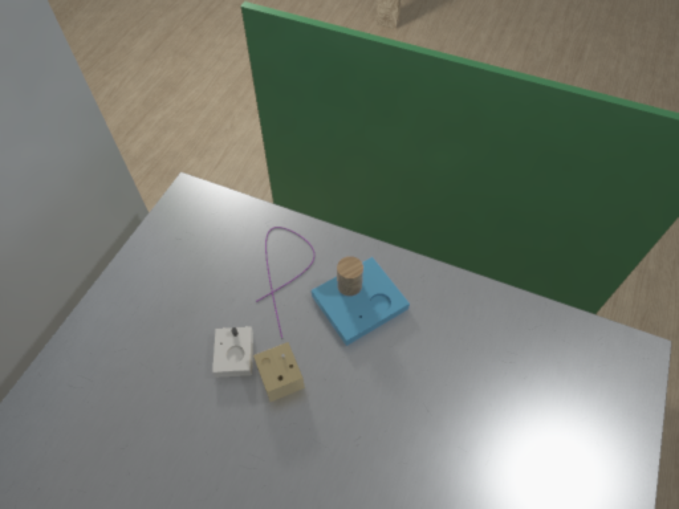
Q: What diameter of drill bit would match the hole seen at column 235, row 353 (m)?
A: 0.032 m
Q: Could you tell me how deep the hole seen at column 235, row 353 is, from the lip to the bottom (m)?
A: 0.007 m
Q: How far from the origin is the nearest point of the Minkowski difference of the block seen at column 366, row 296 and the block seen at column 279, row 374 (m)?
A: 0.091 m
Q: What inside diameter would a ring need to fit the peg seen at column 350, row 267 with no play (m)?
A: 0.047 m
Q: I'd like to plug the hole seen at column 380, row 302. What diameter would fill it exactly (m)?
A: 0.039 m
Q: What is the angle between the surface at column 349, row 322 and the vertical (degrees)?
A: 90°
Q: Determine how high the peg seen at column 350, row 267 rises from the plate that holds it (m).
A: 0.064 m
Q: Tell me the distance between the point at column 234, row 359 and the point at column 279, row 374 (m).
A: 0.096 m
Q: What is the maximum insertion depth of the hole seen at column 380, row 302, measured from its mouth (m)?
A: 0.008 m
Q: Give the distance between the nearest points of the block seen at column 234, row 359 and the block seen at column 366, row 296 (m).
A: 0.128 m
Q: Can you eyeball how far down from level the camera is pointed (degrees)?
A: 57°
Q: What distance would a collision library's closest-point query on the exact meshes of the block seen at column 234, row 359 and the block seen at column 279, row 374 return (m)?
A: 0.008 m
